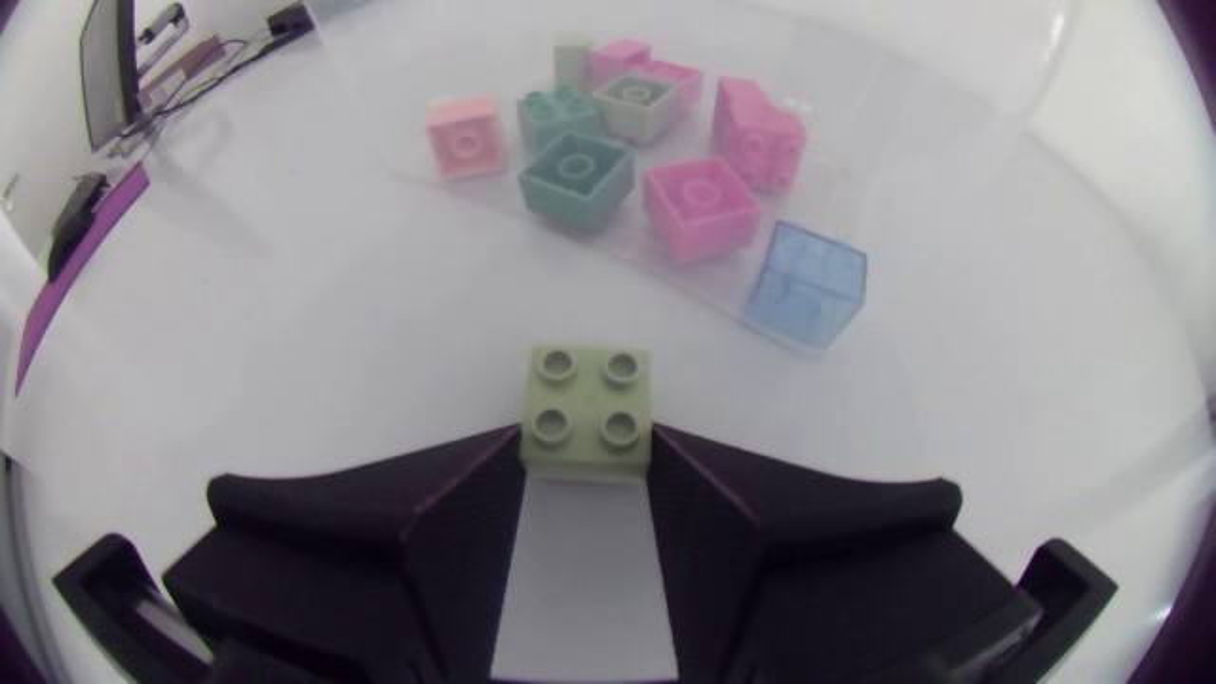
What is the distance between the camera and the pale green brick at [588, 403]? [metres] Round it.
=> 0.10m
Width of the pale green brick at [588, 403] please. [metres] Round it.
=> 0.03m
